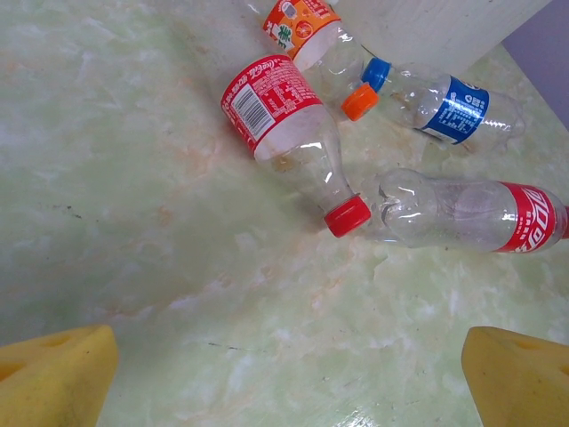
Query: If a sheet were pulled sideways across the picture so it covered the red-labelled bottle located at <283, 120> before the blue-labelled bottle located at <449, 107>, which side would it come from, right or left?
Result: left
Query: If a tool must reach the blue-labelled bottle located at <449, 107> from the side not facing the orange-labelled bottle located at <302, 25>, is that left or right, from the camera's view?
Result: right
